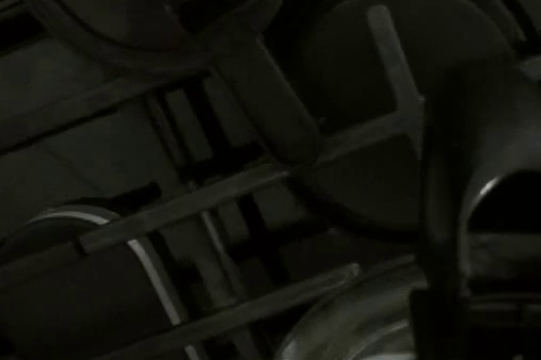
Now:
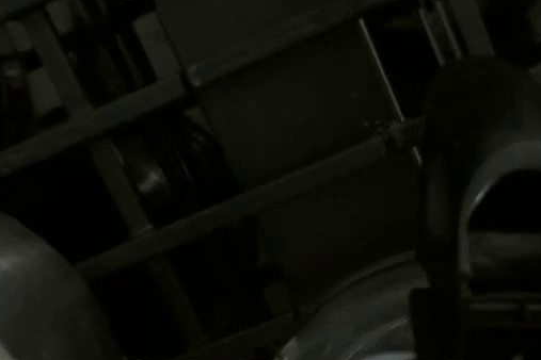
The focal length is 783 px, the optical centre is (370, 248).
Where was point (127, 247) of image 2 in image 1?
out of view
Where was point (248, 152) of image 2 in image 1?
out of view
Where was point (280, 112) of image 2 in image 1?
out of view
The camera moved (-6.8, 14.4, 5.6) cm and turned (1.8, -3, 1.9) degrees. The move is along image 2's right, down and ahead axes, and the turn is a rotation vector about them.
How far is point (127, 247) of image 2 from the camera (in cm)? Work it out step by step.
Match in image 1: out of view, so can't triangulate
Depth by eye ≈ 30.6 cm
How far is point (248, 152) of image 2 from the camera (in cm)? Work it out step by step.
Match in image 1: out of view, so can't triangulate
Depth by eye ≈ 33.1 cm
